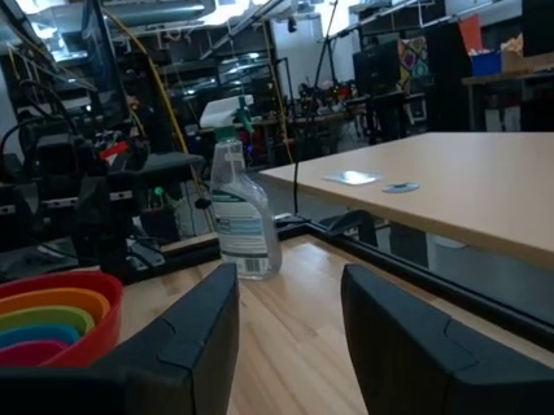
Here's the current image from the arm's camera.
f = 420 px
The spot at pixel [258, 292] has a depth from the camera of 62 centimetres.
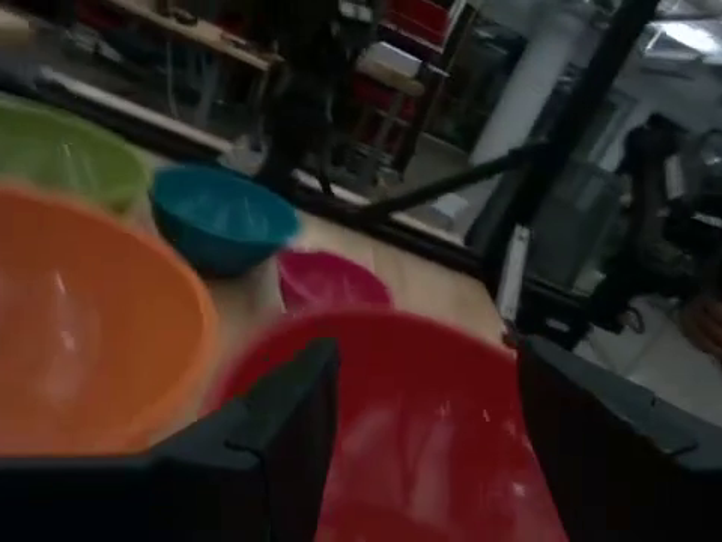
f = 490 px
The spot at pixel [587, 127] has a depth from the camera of 68 centimetres.
